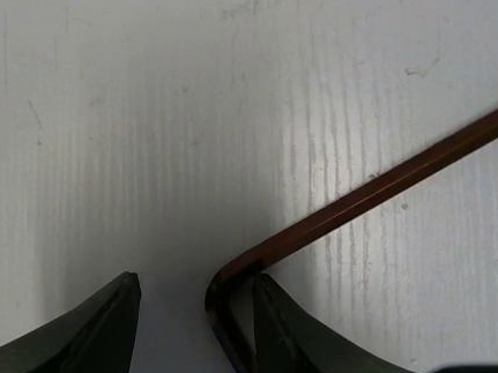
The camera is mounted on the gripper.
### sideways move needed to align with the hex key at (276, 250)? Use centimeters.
right: 2.7

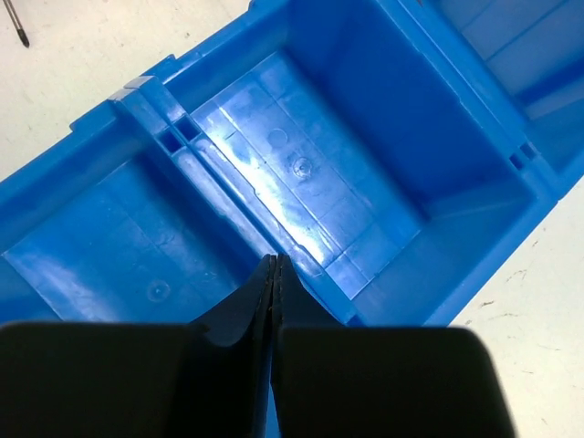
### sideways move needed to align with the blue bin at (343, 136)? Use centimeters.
right: 5.0

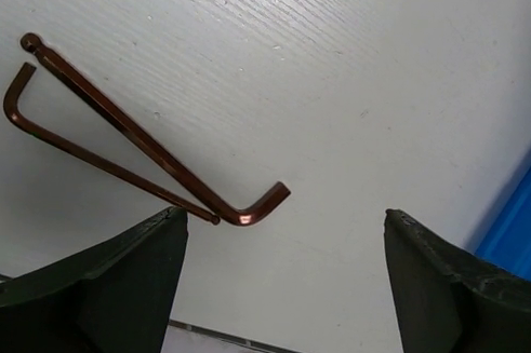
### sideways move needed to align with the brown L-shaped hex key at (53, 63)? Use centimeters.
left: 12.7

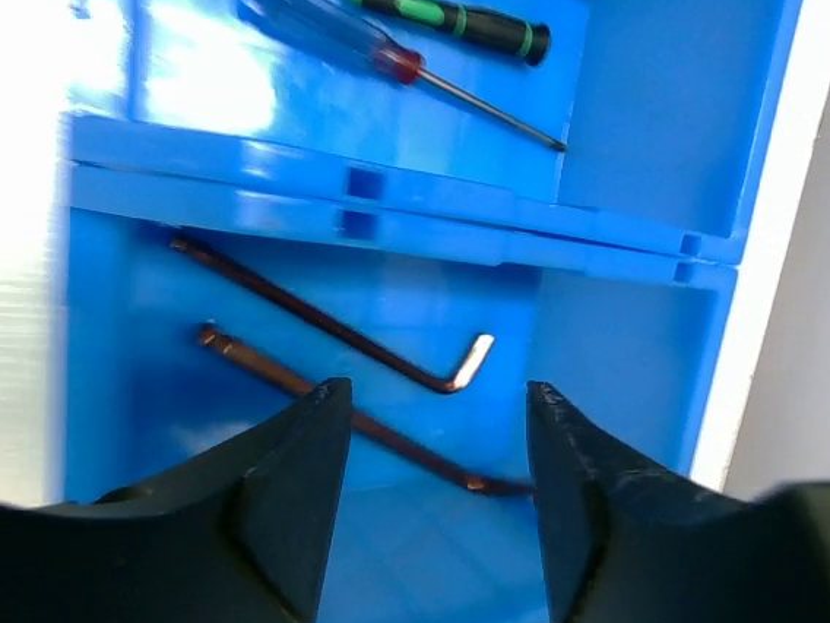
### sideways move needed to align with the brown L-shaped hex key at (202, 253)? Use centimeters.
left: 9.5

